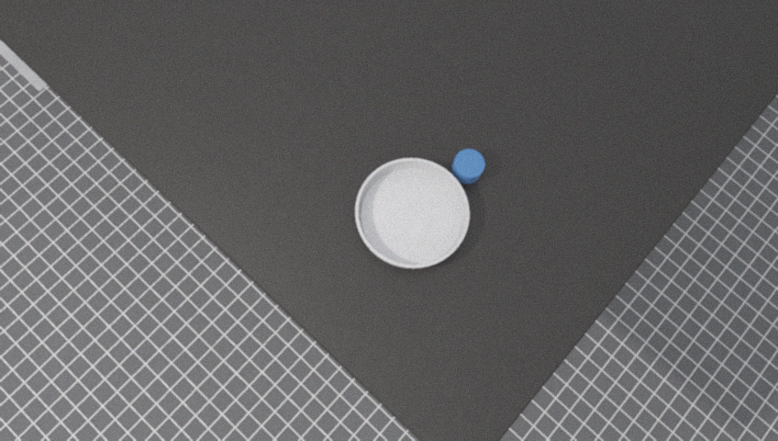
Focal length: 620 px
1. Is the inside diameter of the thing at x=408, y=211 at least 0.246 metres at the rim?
No
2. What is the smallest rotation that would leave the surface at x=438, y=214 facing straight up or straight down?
0°
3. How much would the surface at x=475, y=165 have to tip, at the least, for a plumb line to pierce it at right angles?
0°
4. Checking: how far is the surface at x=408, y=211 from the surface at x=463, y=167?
0.078 metres
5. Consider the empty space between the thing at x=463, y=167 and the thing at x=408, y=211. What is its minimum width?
0.007 metres
